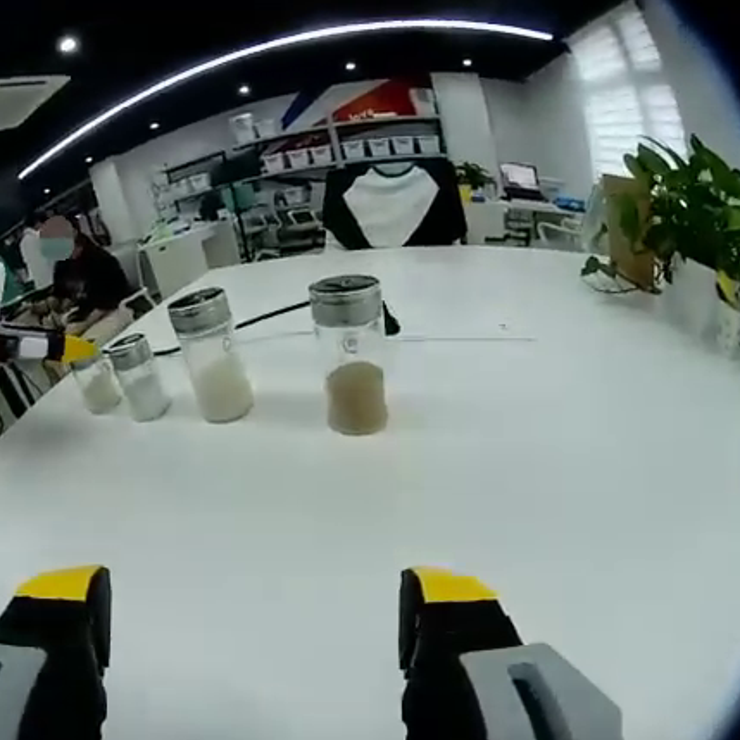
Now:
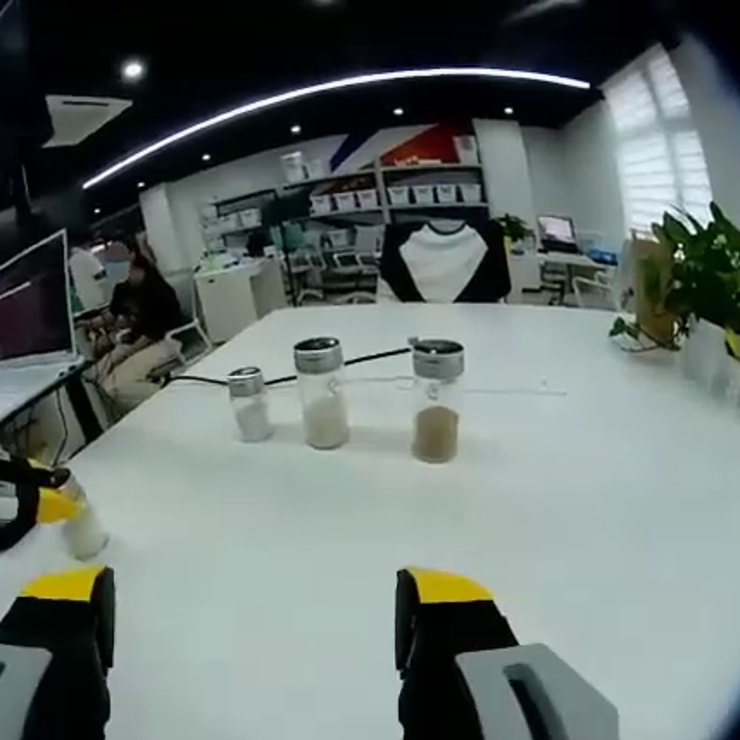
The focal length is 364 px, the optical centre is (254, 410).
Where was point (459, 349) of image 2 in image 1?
[373, 284]
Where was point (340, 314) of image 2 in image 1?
[273, 267]
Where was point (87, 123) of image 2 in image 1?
[25, 103]
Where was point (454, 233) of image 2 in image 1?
[402, 175]
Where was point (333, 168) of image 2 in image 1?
[285, 126]
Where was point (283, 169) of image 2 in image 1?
[233, 131]
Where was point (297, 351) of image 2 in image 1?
[172, 308]
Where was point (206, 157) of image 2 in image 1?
[154, 126]
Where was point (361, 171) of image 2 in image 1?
[314, 128]
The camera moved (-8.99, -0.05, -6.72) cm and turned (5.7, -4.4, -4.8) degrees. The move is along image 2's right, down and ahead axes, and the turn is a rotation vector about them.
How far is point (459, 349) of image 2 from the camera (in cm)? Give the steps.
Match in image 1: (373, 284)
Lens distortion: too large to triangulate
Depth: about 31.7 cm
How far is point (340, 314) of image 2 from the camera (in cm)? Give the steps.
Match in image 1: (273, 267)
Lens distortion: too large to triangulate
Depth: about 100.5 cm
